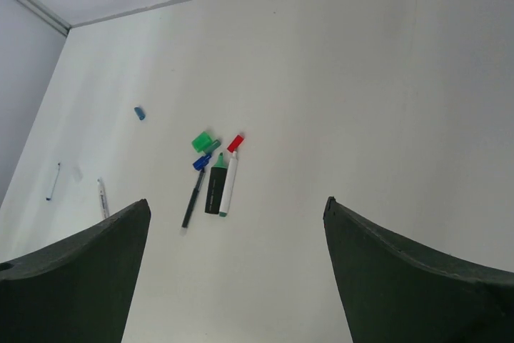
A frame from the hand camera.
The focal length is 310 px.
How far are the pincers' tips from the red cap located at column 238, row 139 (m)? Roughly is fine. Approximately 0.35 m.
